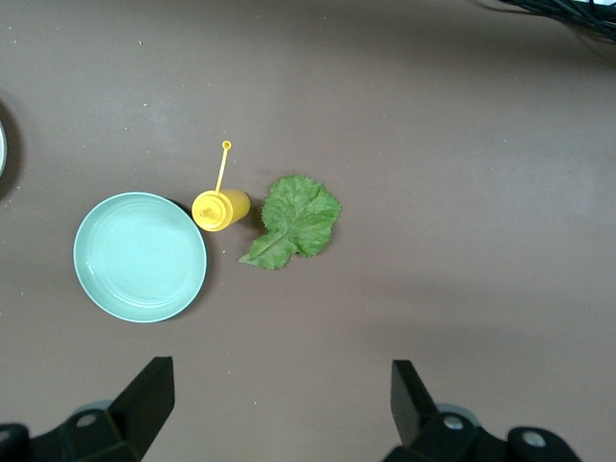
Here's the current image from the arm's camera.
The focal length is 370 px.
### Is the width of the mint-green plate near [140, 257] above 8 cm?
Yes.

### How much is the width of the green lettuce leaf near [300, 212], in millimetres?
106 mm.

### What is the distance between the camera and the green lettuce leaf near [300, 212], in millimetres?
557 mm.

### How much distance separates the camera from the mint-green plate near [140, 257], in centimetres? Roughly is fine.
57 cm.

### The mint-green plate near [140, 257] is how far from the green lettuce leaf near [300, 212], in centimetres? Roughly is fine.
26 cm.

